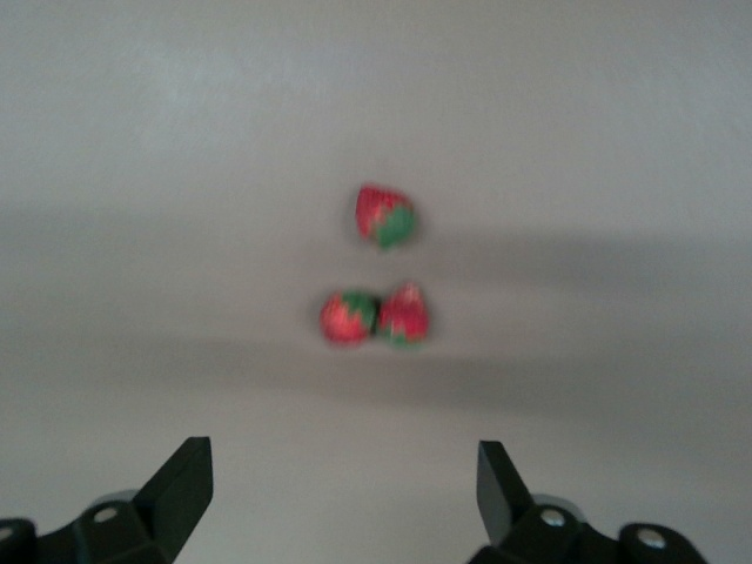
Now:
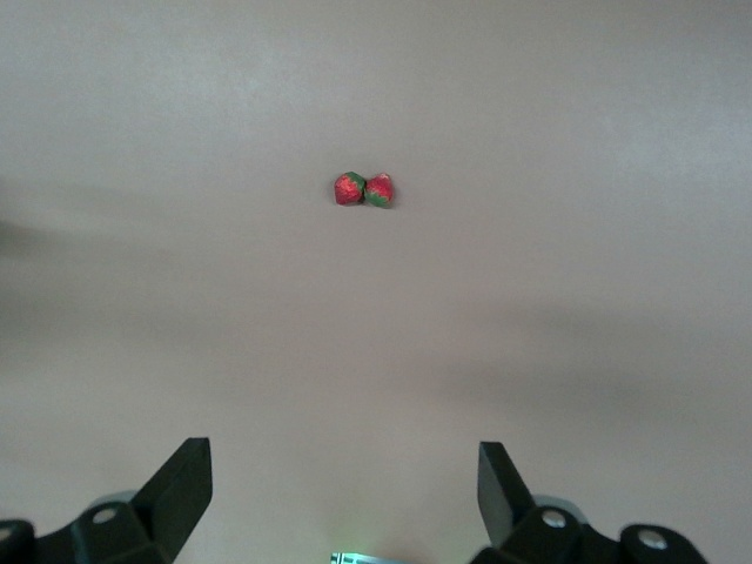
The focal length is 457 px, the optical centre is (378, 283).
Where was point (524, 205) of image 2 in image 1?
[670, 323]
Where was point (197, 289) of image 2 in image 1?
[101, 490]
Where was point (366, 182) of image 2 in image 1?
[377, 304]
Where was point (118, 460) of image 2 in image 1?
out of view
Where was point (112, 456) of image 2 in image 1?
out of view
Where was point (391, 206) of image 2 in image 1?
[427, 340]
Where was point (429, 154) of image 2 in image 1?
[492, 246]
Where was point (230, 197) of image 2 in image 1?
[136, 342]
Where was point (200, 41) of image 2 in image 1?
[36, 64]
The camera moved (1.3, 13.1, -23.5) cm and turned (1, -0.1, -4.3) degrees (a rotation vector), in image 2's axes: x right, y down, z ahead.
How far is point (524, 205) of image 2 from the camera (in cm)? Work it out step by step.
Match in image 1: (670, 323)
Lens distortion: small
Corrected for the turn = (670, 323) rotated by (-1, 0.1, 4.3) degrees = (668, 353)
Parallax in y = 353 - 205 = 148 px
Pixels from centre = 353 - 283 = 70 px
Depth = (focal length * move down - pixels from centre * move ahead) / parallax = (457 * 13.1 - 70 * (-23.5)) / 148 = (5986.7 - (-1645)) / 148 = 7631.7 / 148 = 51.6 cm
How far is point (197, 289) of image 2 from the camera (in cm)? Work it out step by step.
Match in image 1: (101, 490)
Lens distortion: small
Corrected for the turn = (101, 490) rotated by (-1, 0.1, 4.3) degrees = (85, 478)
Parallax in y = 478 - 289 = 189 px
Pixels from centre = 478 - 283 = 195 px
Depth = (focal length * move down - pixels from centre * move ahead) / parallax = (457 * 13.1 - 195 * (-23.5)) / 189 = (5986.7 - (-4582.5)) / 189 = 10569.2 / 189 = 55.9 cm
